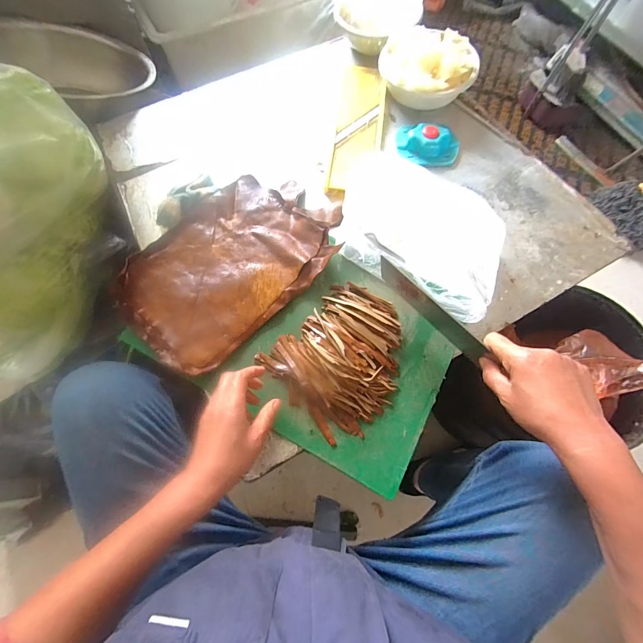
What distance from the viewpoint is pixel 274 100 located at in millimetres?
778

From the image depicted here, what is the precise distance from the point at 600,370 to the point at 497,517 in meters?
0.326

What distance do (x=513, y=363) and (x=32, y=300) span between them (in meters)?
0.646

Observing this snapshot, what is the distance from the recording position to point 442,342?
1.676 ft

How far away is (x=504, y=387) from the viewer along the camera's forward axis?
0.364m

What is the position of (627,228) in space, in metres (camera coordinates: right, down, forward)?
(0.944, -0.288, 1.040)

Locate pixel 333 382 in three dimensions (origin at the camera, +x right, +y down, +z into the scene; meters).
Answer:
(0.016, 0.083, 0.455)

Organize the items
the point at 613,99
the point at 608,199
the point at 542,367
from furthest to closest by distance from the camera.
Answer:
the point at 613,99 → the point at 608,199 → the point at 542,367

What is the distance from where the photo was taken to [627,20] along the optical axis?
1062mm

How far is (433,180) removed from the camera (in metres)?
0.644

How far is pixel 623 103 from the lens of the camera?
1.172 meters

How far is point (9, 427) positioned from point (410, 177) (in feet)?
2.797

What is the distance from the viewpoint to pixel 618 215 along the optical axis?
1053 millimetres

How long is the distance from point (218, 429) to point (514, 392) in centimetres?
31.7

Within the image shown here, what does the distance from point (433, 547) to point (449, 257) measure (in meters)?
0.420

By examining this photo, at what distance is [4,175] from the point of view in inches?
17.51

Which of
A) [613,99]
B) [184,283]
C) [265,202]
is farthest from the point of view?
[613,99]

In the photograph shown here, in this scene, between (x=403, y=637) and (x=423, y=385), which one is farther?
(x=423, y=385)

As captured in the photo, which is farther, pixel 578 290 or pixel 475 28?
pixel 475 28

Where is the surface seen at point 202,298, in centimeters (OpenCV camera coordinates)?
(-18.8, -3.6, 52.2)

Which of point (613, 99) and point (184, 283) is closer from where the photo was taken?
point (184, 283)

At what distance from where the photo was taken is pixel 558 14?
1300 millimetres

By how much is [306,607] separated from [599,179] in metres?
1.493
